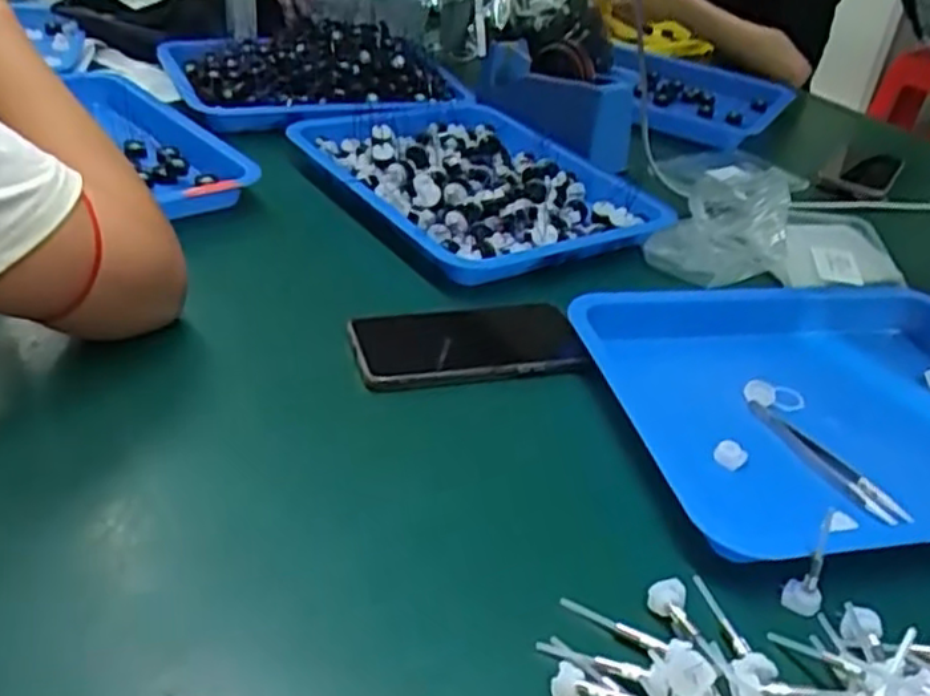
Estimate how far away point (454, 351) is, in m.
0.60
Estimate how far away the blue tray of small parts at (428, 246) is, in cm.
82.3
